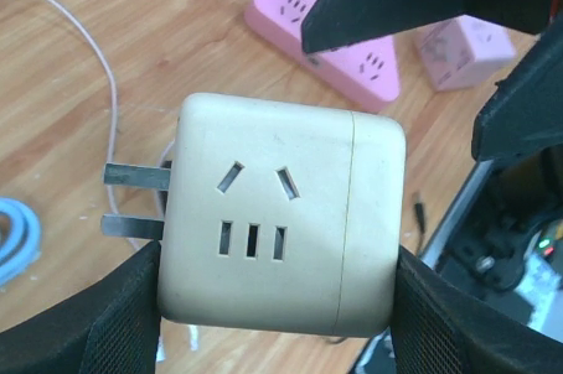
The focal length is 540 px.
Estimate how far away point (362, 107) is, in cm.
48.4
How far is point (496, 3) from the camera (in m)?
0.21
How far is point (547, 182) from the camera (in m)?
0.45
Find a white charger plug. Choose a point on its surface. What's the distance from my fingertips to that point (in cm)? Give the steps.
Where the fingertips would meet: at (279, 253), depth: about 14.9 cm
White charger plug: at (278, 230), depth: about 12.5 cm
Forward = object depth - fingertip depth = 12.5 - 14.9 = -2.4 cm
Right of the fingertips: about 0.0 cm
Down from the fingertips: about -0.8 cm
Straight-line distance = sqrt(forward^2 + right^2 + down^2) = sqrt((-2.4)^2 + 0.0^2 + (-0.8)^2) = 2.5 cm
